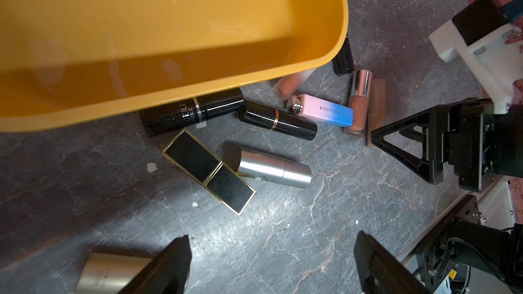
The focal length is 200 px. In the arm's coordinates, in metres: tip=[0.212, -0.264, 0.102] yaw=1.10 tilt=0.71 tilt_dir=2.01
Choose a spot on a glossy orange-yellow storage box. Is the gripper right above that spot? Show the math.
Glossy orange-yellow storage box: at (117, 34)
Going straight down, the gripper lands at: (230, 207)
Gap right in the image ≈ -0.080 m
Gap up in the image ≈ 0.121 m
Image right, in the arm's axes = (cos(yaw), sin(yaw)) = (cos(1.10), sin(1.10)) = (0.454, 0.891)
Image up, in the arm's axes = (-sin(yaw), cos(yaw)) = (-0.891, 0.454)
Move = gap right × image right + gap up × image up = -0.080 × (0.454, 0.891) + 0.121 × (-0.891, 0.454) = (-0.144, -0.016) m
Target = tip + move = (0.212, -0.264) + (-0.144, -0.016) = (0.068, -0.280) m
Length of the move = √((-0.144)² + (-0.016)²) = 0.145 m
Lined up (within 0.02 m)? 0.145 ≥ 0.02, so no
